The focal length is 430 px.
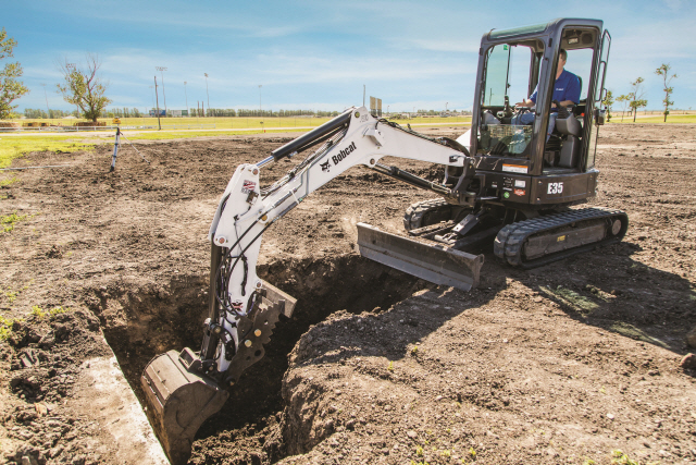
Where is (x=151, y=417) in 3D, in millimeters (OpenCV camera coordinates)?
(-1975, 1860, 4352)

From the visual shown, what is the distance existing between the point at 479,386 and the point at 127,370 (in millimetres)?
4503

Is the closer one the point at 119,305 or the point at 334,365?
the point at 334,365

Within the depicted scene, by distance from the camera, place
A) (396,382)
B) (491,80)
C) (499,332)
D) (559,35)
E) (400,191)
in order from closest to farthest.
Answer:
(396,382) < (499,332) < (559,35) < (491,80) < (400,191)

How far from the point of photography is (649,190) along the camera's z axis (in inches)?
491

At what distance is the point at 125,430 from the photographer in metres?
3.83

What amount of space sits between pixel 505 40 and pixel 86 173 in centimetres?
1350

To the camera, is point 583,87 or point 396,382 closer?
point 396,382

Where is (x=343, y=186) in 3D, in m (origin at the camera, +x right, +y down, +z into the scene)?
(-0.15, -1.40, 13.28)

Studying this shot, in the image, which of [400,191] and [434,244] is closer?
[434,244]

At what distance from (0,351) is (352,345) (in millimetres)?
3728

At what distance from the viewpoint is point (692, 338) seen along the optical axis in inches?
179

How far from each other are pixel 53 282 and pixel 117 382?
2.60 meters

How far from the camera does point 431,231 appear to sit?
7.62m

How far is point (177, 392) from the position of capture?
400 centimetres

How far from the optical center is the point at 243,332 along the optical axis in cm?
434

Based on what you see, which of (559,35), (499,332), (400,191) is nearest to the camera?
(499,332)

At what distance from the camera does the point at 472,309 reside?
5496mm

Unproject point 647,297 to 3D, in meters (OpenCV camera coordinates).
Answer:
(4.10, 0.89, 5.93)

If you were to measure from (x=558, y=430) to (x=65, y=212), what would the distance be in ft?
34.3

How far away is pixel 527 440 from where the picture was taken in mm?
3275

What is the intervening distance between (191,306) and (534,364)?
184 inches

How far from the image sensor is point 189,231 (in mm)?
8656
